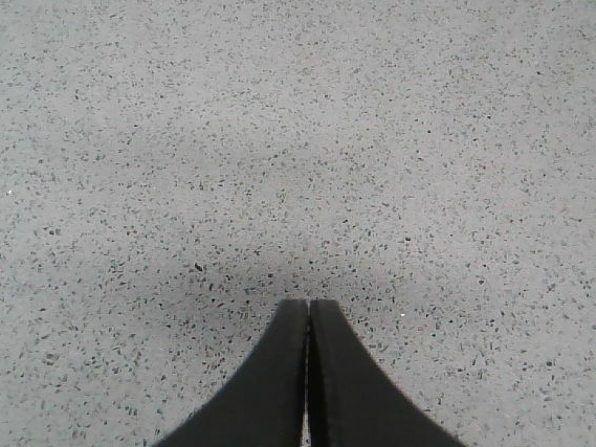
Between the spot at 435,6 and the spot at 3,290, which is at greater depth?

The spot at 435,6.

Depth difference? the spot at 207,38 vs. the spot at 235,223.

0.054 m.

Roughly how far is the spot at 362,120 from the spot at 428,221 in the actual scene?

0.078 m.

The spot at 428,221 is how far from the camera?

0.298 m.

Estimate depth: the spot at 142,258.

0.289 m.

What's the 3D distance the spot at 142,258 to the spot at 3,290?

0.073 m.

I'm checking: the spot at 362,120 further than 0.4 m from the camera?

No.

